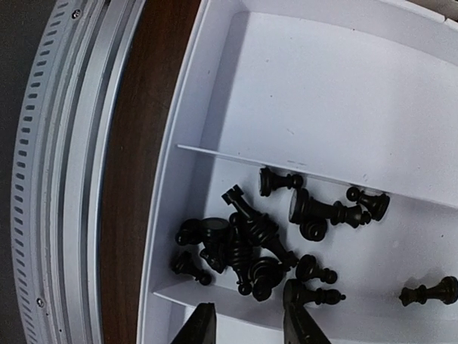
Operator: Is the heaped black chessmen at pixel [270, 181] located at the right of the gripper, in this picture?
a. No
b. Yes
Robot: b
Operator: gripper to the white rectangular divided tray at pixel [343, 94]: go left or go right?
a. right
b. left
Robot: a
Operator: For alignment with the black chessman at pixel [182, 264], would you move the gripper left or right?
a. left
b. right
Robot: a
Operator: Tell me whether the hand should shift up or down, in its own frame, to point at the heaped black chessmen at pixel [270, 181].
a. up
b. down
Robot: a
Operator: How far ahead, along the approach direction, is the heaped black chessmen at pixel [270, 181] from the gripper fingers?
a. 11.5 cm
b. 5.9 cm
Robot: b
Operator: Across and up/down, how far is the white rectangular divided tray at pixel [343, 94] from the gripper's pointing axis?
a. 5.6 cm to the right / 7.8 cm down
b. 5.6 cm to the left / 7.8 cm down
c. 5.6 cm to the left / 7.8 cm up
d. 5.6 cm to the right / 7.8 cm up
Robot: d
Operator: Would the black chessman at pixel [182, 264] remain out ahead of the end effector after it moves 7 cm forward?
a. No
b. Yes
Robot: a
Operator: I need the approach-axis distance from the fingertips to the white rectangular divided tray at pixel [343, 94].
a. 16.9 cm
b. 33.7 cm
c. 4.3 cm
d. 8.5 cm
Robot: d
